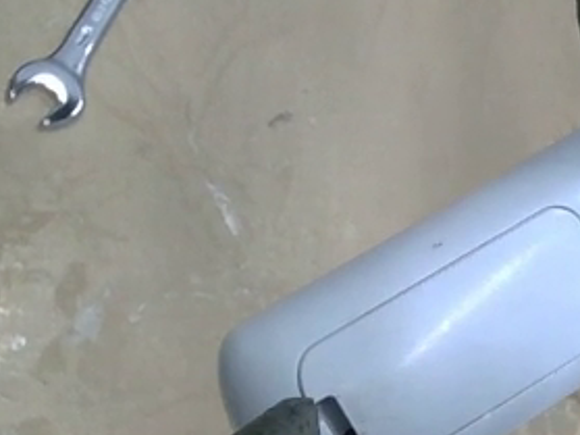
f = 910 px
depth at point (570, 367) (inches) = 6.5
straight-line distance point (570, 367) to point (356, 61) (inches) = 10.8
point (244, 346) depth value (inches) = 6.6
point (134, 419) camera range (inches) = 12.7
